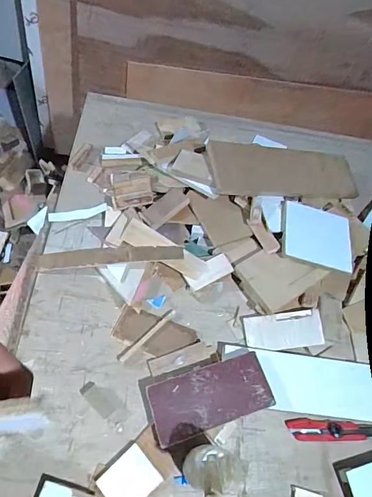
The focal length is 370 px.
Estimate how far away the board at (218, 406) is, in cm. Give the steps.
Endpoints: (152, 419), (264, 374)
Real size ≈ 19.2 cm
Size in pixels = √((264 − 152)² + (419 − 374)²) = 121 px
Distance = focal length × real size ÷ size in pixels = 370 × 19.2 ÷ 121 = 58.7 cm
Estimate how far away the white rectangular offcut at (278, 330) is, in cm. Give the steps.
Endpoints: (244, 336), (322, 327)
Real size ≈ 14.3 cm
Size in pixels = √((322 − 244)² + (336 − 327)²) = 79 px
Distance = focal length × real size ÷ size in pixels = 370 × 14.3 ÷ 79 = 67.0 cm
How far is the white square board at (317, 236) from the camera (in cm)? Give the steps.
Endpoints: (282, 202), (351, 273)
Real size ≈ 19.4 cm
Size in pixels = √((351 − 282)² + (273 − 202)²) = 99 px
Distance = focal length × real size ÷ size in pixels = 370 × 19.4 ÷ 99 = 72.5 cm
